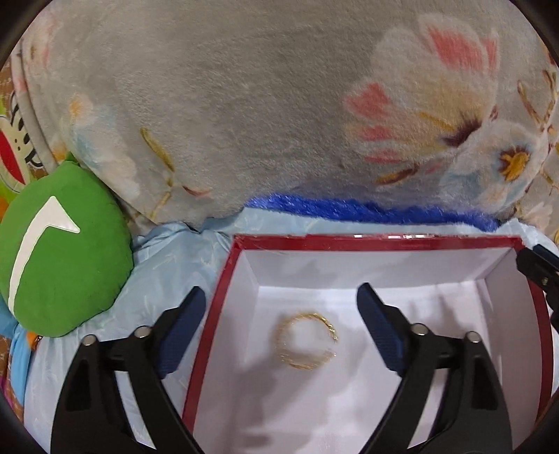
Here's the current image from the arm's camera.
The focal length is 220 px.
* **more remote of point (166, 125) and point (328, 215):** point (328, 215)
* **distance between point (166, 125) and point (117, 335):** 279 mm
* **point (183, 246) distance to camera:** 304 mm
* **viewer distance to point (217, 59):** 143 mm
